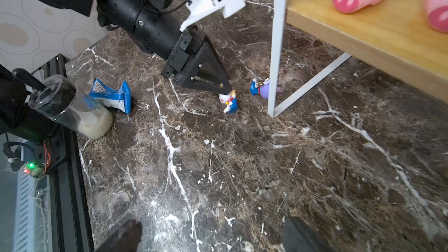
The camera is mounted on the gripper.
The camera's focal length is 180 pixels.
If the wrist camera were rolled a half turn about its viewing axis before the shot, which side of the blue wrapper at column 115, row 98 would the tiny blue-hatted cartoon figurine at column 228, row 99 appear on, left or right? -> left
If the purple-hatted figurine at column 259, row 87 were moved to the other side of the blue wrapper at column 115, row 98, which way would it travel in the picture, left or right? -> left
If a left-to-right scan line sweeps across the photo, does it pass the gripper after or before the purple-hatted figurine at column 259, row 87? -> before
